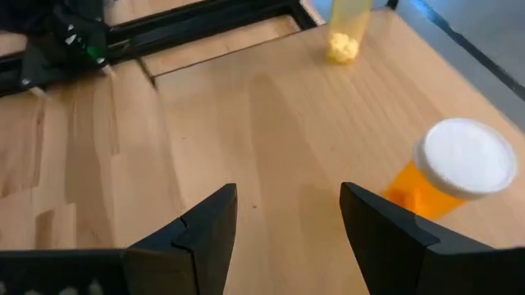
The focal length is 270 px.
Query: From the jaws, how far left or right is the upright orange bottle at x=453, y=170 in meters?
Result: Right by 0.048m
